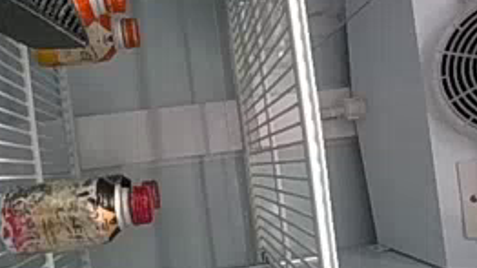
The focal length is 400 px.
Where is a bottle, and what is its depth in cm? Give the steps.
Position in the image: (113, 31)
Edge pixels: (44, 65), (137, 23)
Span in pixels = sqrt((137 - 44)**2 + (65 - 23)**2) = 102 px
Physical span ~ 12.6 cm
Depth = focal length * physical span / span in pixels = 400 * 12.6 / 102 = 49.4 cm
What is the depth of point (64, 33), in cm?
15.8
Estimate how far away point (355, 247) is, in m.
0.685
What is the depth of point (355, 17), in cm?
63.1
